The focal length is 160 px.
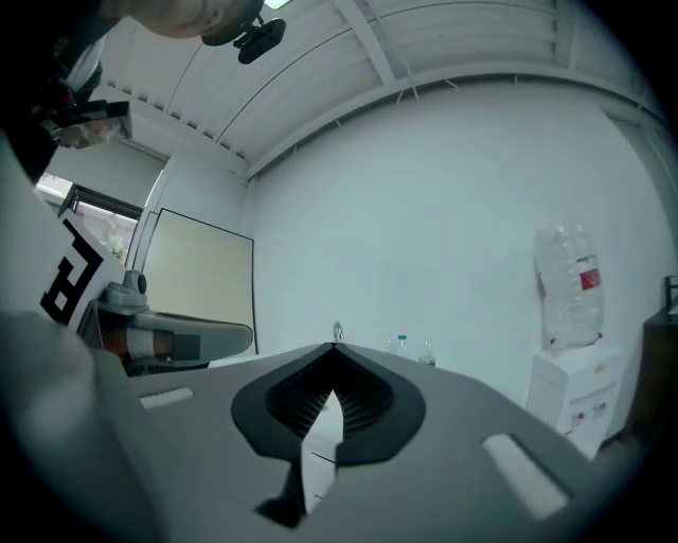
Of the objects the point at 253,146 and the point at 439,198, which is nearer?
the point at 439,198

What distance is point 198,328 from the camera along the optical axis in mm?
90

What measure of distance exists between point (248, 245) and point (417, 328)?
1.622m

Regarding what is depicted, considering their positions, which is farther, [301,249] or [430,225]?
[301,249]

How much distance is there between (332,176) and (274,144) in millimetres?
1163

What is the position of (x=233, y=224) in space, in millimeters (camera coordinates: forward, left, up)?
(1632, 1235, 518)

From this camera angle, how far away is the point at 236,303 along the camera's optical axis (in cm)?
123.1

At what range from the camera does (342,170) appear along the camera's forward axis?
3.611ft

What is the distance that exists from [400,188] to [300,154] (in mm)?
1254

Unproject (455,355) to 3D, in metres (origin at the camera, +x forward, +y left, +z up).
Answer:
(0.554, -0.499, -0.376)

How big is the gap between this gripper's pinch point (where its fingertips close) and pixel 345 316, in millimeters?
782

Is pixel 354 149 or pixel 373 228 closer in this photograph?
pixel 373 228

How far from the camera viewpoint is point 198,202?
1301mm

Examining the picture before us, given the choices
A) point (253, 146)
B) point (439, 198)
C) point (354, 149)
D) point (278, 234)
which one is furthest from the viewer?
point (253, 146)

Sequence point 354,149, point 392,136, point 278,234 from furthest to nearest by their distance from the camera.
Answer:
point 278,234 > point 354,149 > point 392,136

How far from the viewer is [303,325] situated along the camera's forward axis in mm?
1000

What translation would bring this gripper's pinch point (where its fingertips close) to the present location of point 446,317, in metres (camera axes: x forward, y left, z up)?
(0.503, -0.474, -0.161)

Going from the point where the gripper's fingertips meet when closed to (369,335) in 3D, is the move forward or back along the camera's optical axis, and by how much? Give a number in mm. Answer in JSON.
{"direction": "forward", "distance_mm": 665}

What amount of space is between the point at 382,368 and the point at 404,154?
3.861ft

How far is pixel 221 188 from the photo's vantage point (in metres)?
1.560

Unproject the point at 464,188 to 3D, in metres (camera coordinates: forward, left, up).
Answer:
(0.648, -0.641, 0.414)

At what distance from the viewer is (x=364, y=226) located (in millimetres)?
907

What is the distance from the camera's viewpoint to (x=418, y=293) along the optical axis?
2.271 ft

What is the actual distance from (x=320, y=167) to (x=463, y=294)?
1380 millimetres

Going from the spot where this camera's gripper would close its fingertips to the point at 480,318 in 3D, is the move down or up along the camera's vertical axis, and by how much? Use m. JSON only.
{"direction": "down", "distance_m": 0.159}

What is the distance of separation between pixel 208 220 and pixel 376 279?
1772 mm

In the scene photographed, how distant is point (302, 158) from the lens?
1427 millimetres
